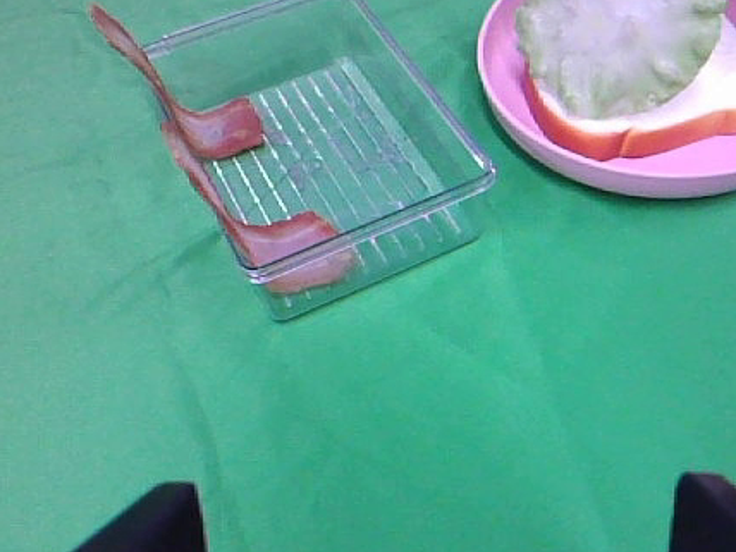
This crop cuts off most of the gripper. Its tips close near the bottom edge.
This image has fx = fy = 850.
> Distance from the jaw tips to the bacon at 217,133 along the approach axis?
about 0.408 metres
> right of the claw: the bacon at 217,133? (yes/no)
no
